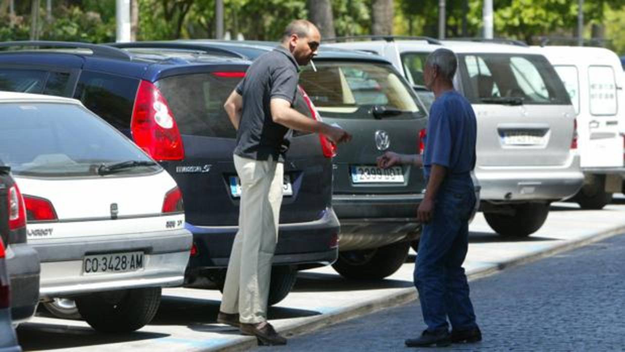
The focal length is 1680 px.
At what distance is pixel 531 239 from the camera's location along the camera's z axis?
56.6ft

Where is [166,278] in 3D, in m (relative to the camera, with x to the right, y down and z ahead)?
(-0.80, 0.56, 9.30)

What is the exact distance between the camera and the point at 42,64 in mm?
10656

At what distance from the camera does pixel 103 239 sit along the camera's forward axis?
29.4 ft

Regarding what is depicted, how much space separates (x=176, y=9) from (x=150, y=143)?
42.8 metres

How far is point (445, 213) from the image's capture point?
9539 mm

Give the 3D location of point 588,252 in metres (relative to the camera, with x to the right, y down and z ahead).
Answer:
(2.60, 0.72, 15.83)

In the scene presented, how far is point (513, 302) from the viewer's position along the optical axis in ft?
38.7

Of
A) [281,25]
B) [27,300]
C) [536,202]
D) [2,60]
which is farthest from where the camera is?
[281,25]

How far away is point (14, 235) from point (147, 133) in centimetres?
251

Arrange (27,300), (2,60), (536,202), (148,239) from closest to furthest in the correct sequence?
(27,300) → (148,239) → (2,60) → (536,202)

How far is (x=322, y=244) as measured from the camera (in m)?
10.6

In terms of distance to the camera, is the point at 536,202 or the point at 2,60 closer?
the point at 2,60

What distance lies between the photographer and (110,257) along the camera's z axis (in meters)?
9.02

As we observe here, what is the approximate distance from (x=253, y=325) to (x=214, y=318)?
113 cm

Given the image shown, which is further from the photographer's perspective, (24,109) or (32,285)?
(24,109)

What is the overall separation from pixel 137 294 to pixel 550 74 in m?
8.41

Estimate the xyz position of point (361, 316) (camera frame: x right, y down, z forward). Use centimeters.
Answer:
(32, 93, 1116)

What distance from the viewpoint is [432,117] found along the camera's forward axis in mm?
9469

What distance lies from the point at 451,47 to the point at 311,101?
15.8 feet

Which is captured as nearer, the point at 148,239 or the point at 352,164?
the point at 148,239

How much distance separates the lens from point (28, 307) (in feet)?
24.4

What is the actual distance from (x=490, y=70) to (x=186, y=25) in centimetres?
4569
